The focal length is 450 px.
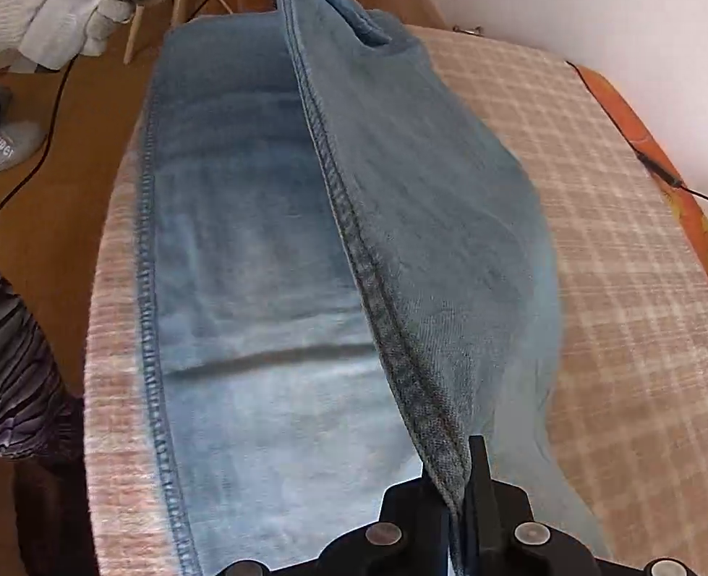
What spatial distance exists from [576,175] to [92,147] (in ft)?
3.286

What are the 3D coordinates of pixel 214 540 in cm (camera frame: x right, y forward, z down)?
(-8.2, 20.4, 13.1)

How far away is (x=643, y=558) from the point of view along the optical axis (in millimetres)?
235

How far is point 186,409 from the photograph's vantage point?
9.36 inches

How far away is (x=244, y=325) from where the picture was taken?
0.881 feet

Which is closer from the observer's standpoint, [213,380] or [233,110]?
[213,380]

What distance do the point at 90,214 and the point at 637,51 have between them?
102.5 centimetres

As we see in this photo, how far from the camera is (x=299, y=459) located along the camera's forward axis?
0.232 m

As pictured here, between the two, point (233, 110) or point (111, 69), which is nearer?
point (233, 110)

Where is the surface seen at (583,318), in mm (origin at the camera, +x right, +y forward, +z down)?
(184, 324, 23)

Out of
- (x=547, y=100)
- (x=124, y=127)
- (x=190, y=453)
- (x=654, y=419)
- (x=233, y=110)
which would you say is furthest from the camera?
(x=124, y=127)

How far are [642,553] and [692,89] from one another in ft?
1.833

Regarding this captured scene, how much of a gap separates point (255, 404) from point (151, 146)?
0.240m

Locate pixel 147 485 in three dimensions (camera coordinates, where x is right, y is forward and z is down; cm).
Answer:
(-12.2, 21.6, 10.6)

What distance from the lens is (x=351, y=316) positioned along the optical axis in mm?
281

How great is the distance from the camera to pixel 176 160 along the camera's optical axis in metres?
0.332

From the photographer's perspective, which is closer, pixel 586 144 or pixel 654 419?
pixel 654 419

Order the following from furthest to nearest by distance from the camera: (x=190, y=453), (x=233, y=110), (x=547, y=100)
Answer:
(x=547, y=100), (x=233, y=110), (x=190, y=453)

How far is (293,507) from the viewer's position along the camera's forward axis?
0.720 feet

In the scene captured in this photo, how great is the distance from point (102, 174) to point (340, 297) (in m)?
0.839

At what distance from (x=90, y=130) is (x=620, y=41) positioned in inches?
44.20

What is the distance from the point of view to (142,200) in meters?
0.310

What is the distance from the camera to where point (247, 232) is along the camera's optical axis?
11.91 inches
